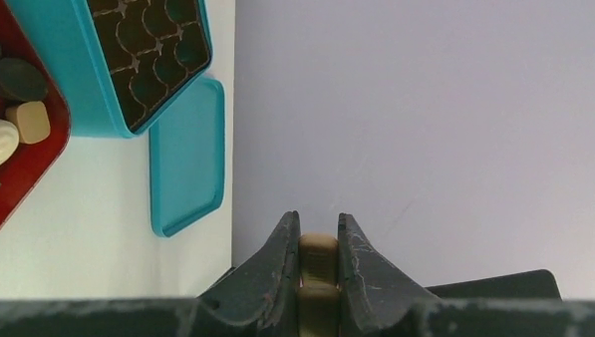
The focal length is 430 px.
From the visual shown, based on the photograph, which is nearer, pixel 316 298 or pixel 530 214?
pixel 316 298

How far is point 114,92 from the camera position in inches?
12.02

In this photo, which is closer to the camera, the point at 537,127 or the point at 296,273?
the point at 296,273

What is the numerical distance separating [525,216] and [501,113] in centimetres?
18.0

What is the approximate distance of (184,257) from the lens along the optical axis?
1.853ft

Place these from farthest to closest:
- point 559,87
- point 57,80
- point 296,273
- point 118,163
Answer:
point 559,87 → point 118,163 → point 57,80 → point 296,273

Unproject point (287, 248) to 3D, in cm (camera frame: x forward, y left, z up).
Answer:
(10.7, 0.2, -2.0)

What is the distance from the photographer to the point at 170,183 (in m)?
0.510

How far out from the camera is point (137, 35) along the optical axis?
1.175 ft

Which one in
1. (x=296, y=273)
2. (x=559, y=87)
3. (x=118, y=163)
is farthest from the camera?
(x=559, y=87)

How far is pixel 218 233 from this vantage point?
0.681 m

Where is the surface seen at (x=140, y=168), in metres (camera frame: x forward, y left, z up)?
(0.453, 0.162, -0.001)

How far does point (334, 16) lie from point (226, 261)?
44.8 centimetres

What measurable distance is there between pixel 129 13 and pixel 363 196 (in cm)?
50.1

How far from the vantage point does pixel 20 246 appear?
31.0 centimetres

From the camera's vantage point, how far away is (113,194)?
410 millimetres

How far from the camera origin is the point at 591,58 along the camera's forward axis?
648mm

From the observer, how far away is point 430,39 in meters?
0.692

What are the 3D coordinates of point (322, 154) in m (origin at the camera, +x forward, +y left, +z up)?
(0.749, -0.045, 0.025)

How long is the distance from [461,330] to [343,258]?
7.2cm

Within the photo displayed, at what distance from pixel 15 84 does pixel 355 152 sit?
1.765 ft

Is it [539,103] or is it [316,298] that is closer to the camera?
[316,298]
